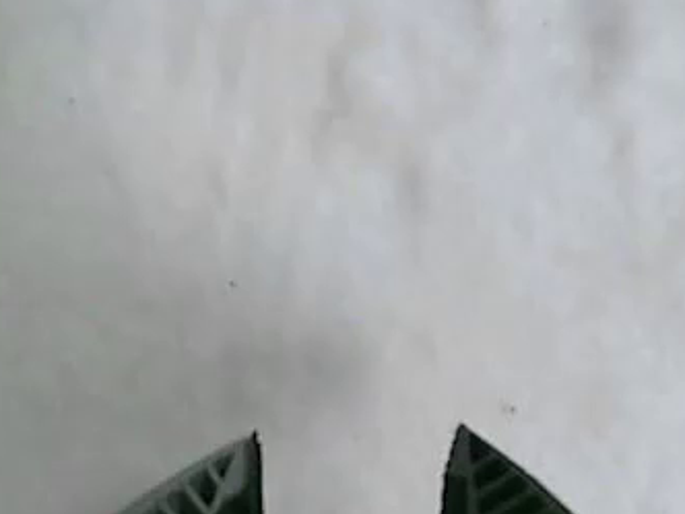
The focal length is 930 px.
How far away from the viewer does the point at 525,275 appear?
0.481ft

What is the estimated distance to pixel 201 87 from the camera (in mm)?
155

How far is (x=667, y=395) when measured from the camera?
0.143m

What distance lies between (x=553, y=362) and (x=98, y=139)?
8.4 centimetres

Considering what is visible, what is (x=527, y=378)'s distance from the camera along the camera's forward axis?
0.481 feet

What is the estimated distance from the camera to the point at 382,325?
5.92 inches

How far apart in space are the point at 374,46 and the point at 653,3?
0.042 meters

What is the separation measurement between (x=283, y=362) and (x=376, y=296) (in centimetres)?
1.9

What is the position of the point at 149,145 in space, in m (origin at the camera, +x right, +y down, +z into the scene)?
(-0.032, -0.019, 0.157)

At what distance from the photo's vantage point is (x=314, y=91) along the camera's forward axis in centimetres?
15.2

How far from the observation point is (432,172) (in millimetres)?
149

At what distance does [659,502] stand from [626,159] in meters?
0.053

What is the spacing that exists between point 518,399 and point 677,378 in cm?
2.4

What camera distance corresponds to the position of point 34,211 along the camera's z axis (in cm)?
16.0

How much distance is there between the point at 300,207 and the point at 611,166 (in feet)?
0.161

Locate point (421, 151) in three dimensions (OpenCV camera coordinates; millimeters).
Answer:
(13, -17, 149)

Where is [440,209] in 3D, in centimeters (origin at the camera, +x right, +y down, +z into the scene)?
(1.6, -0.7, 14.9)

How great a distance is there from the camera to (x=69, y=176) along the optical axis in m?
0.159
